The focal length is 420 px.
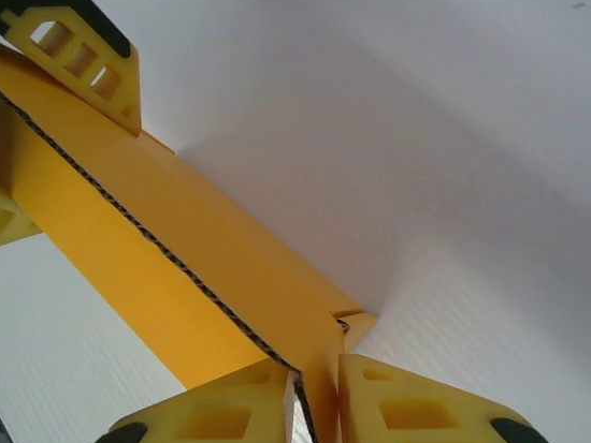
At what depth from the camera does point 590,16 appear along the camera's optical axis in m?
0.189

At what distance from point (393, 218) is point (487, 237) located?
0.144 ft

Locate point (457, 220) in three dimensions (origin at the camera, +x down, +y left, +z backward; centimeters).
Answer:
(-0.1, -7.7, -19.6)

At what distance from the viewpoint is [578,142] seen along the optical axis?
7.21 inches

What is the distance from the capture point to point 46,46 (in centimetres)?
12.5

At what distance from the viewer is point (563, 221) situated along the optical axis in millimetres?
181

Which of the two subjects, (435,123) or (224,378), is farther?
(435,123)

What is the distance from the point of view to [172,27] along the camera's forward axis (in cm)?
26.9

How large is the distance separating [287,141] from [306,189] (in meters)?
0.030

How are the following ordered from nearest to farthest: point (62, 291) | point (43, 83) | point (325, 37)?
1. point (43, 83)
2. point (325, 37)
3. point (62, 291)

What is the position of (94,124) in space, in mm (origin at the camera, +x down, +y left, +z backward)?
(-29, 60, -127)

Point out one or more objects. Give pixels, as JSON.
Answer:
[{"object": "box", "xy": [179, 270]}]

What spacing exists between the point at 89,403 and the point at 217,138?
17.1cm

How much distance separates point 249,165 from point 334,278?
0.079 metres

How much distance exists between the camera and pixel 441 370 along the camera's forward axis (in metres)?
0.189

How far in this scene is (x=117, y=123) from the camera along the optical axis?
151mm

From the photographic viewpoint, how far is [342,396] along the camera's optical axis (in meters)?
0.082

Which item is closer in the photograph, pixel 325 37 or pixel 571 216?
pixel 571 216
